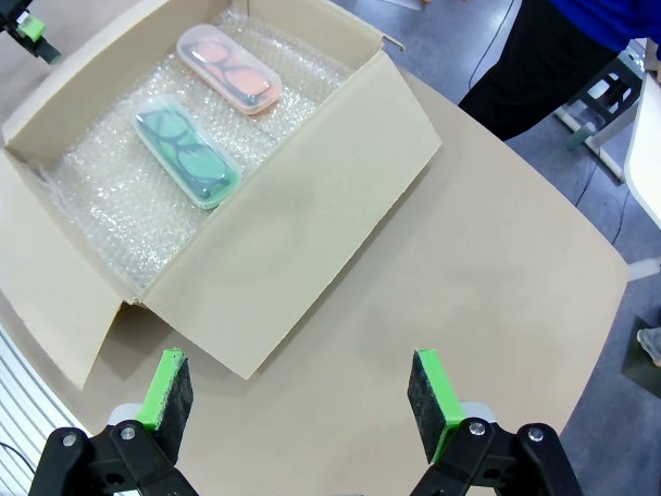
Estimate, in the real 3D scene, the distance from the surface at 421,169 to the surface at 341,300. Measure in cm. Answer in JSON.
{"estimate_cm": 16.9}
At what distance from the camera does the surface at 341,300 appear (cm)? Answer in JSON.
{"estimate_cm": 40.6}
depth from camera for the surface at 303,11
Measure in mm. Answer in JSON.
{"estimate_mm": 414}
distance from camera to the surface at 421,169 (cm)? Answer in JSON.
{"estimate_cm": 42.4}
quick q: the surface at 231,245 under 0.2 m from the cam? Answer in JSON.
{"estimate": false}
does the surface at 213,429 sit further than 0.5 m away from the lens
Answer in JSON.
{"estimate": false}
